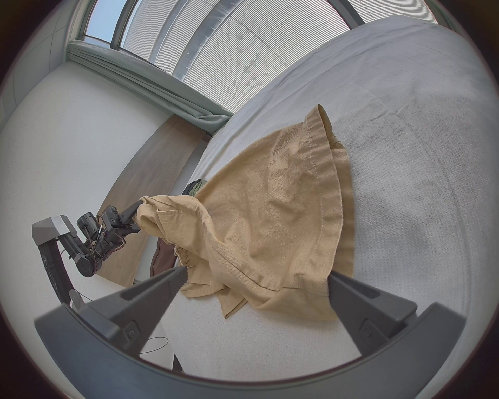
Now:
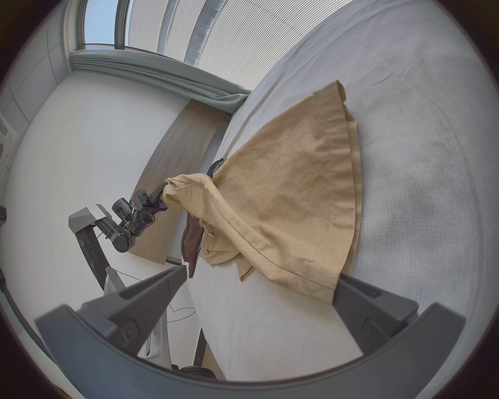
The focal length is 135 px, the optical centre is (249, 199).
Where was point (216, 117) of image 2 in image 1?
[196, 135]
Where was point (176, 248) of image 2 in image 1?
[144, 274]
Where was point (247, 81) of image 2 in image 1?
[231, 103]
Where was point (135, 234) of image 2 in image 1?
[102, 257]
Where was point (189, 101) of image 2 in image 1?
[171, 115]
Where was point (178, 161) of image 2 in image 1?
[153, 177]
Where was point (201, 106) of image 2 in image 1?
[182, 123]
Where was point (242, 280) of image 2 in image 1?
[227, 317]
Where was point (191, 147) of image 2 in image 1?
[168, 163]
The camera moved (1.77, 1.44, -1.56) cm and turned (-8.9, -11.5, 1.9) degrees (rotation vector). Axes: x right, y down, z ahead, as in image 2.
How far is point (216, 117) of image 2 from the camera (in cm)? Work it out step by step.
Same point in image 1: (196, 135)
Lens distortion: too large to triangulate
Depth by eye ≈ 118.9 cm
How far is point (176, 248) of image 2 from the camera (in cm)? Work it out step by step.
Same point in image 1: (144, 274)
Lens distortion: too large to triangulate
Depth by eye ≈ 89.1 cm
